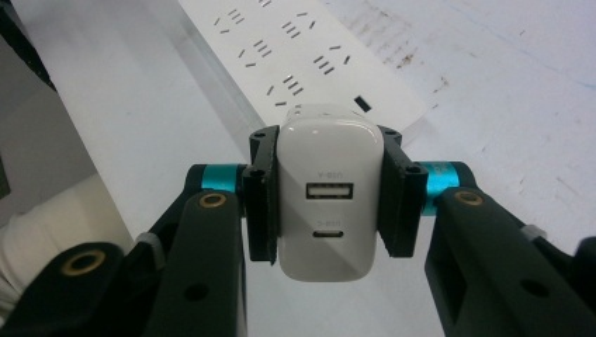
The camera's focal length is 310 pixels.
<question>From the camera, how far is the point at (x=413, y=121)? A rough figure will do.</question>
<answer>Roughly 181 millimeters.</answer>
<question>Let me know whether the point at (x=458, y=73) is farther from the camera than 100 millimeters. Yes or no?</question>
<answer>yes</answer>
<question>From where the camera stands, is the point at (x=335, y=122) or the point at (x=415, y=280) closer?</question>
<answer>That would be the point at (x=335, y=122).</answer>
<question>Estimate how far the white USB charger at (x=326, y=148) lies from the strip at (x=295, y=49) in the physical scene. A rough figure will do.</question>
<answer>About 144 millimeters, straight-line.</answer>
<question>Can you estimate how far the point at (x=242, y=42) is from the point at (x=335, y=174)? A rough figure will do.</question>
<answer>Somewhere around 171 millimeters.</answer>
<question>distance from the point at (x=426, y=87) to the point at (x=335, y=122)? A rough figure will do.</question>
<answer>It's about 157 millimeters.</answer>
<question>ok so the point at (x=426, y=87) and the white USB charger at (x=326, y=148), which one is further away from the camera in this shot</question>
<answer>That would be the point at (x=426, y=87).</answer>
